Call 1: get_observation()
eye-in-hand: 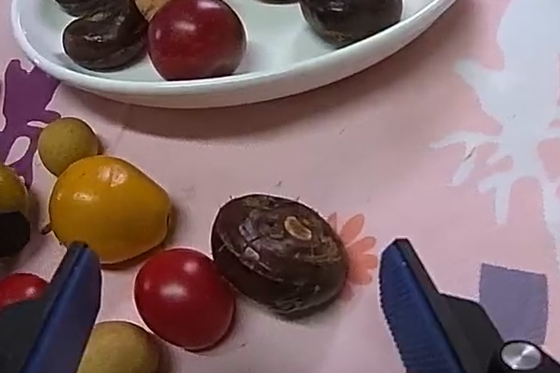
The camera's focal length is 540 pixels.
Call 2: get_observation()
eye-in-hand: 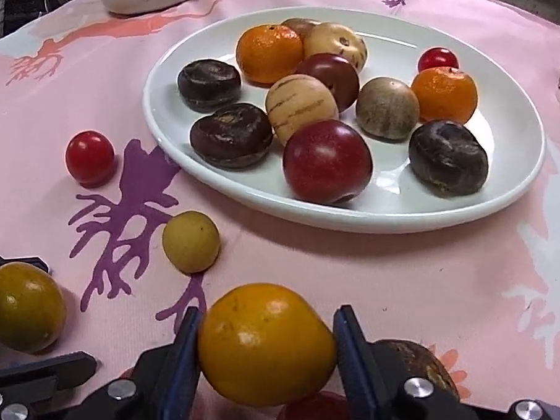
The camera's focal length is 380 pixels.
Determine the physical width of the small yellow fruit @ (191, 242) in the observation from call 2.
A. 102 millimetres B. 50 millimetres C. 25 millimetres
C

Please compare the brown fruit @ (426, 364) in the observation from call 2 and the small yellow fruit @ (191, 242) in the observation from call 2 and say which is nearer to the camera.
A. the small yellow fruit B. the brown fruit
B

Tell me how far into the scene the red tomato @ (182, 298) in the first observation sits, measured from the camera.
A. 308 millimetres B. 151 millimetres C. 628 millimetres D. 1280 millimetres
B

